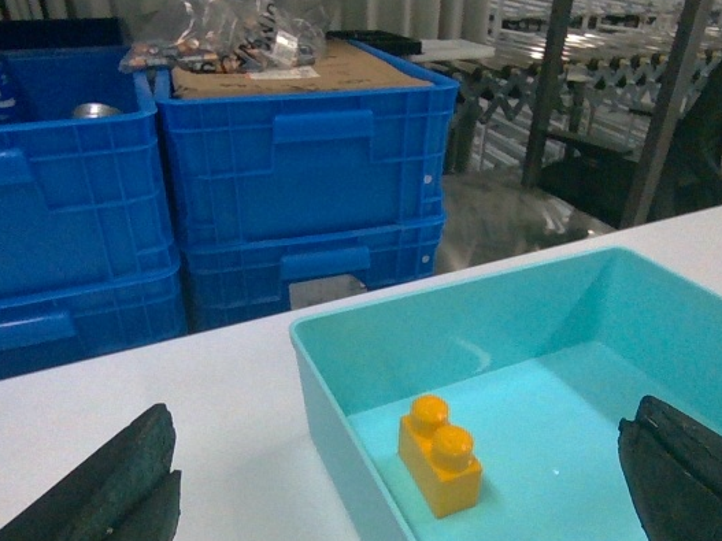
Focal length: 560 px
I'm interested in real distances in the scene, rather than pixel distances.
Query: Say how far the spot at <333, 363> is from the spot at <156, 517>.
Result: Best guess: 31.9 centimetres.
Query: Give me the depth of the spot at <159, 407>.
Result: About 9.7 centimetres from the camera.
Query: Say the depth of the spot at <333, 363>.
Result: Somewhere near 41.0 centimetres.
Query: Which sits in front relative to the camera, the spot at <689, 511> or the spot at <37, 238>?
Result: The spot at <689, 511> is closer to the camera.
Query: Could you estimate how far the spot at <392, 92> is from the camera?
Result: Close to 58.8 centimetres.
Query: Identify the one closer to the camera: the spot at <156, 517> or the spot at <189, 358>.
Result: The spot at <156, 517>, it seems.
